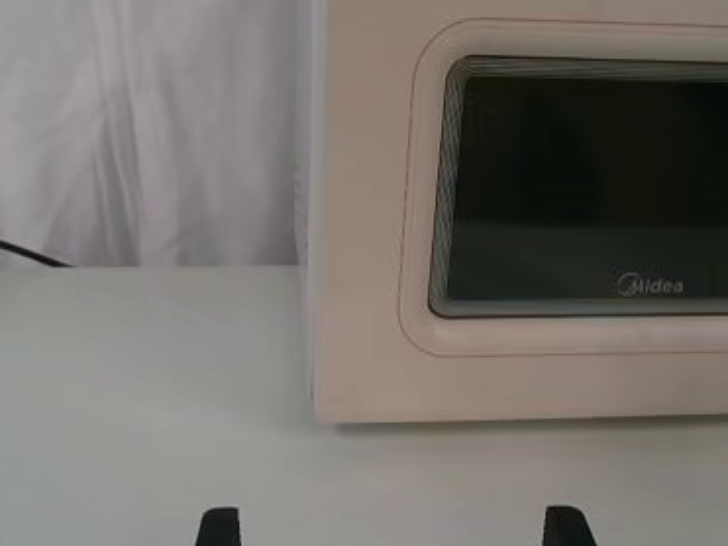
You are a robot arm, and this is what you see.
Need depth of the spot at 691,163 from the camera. 0.367 m.
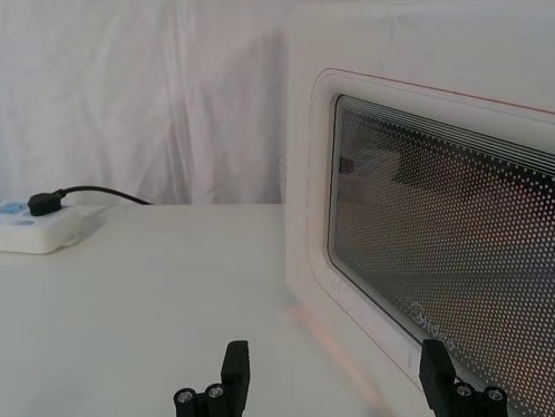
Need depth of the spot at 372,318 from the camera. 0.285 m.
